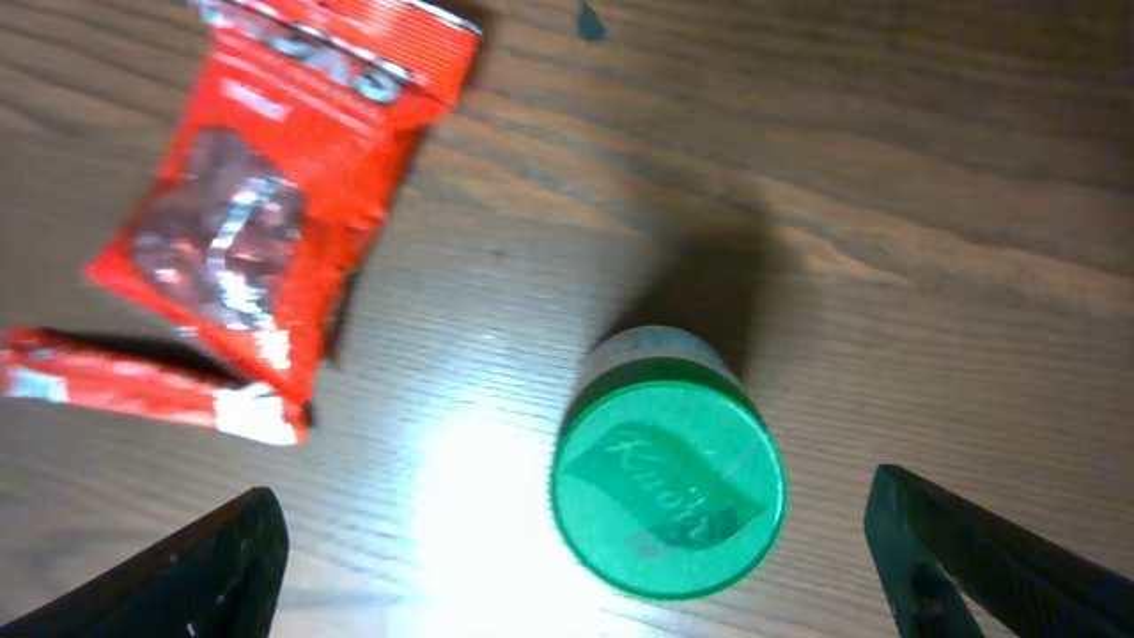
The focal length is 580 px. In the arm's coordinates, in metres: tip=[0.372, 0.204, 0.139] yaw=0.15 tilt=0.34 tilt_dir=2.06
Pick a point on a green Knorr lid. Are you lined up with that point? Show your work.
Green Knorr lid: at (667, 470)
Spot straight below the gripper: (589, 421)
Gap right in the image: about 0.021 m
Gap up in the image: about -0.013 m
Image right, in the arm's axes = (cos(yaw), sin(yaw)) = (cos(0.15), sin(0.15)) = (0.989, 0.149)
Image up, in the arm's axes = (-sin(yaw), cos(yaw)) = (-0.149, 0.989)
Move = gap right * image right + gap up * image up = 0.021 * (0.989, 0.149) + (-0.013) * (-0.149, 0.989) = (0.023, -0.010) m
Target = tip + move = (0.372, 0.204) + (0.023, -0.010) = (0.395, 0.194) m
Distance to move = sqrt(0.023^2 + (-0.010)^2) = 0.025 m
Lined up (within 0.02 m)? 0.025 >= 0.02, so no
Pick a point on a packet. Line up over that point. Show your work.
Packet: at (332, 73)
Spot straight below the gripper: (589, 421)
Gap right in the image: about -0.097 m
Gap up in the image: about 0.110 m
Image right, in the arm's axes = (cos(yaw), sin(yaw)) = (cos(0.15), sin(0.15)) = (0.989, 0.149)
Image up, in the arm's axes = (-sin(yaw), cos(yaw)) = (-0.149, 0.989)
Move = gap right * image right + gap up * image up = -0.097 * (0.989, 0.149) + 0.110 * (-0.149, 0.989) = (-0.112, 0.094) m
Target = tip + move = (0.372, 0.204) + (-0.112, 0.094) = (0.260, 0.298) m
Distance to move = sqrt((-0.112)^2 + 0.094^2) = 0.146 m
Lined up before the move (within 0.02 m)? 0.146 >= 0.02, so no
